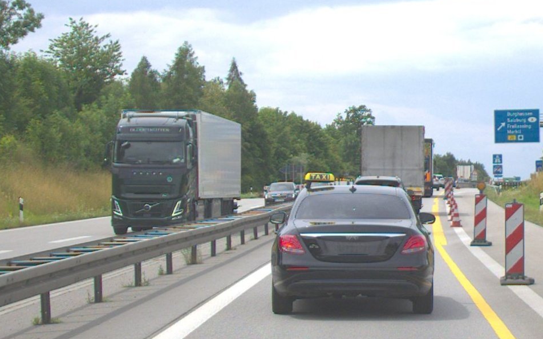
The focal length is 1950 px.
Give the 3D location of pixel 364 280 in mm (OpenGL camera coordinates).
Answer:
(966, -1149, -20391)

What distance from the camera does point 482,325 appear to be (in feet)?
66.1

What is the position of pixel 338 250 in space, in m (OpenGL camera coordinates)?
(0.69, -0.84, -20.19)

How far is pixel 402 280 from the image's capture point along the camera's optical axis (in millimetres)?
20537

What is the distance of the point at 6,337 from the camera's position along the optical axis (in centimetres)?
2087

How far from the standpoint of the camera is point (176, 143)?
6463cm

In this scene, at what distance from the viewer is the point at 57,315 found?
22.7m

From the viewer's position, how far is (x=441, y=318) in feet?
69.4

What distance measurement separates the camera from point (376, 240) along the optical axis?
67.5 ft

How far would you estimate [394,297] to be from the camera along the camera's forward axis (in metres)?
20.6

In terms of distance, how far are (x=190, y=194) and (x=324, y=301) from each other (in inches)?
1636

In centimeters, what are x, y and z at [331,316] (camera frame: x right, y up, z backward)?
(66, -163, -2179)

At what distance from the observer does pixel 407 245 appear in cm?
2044
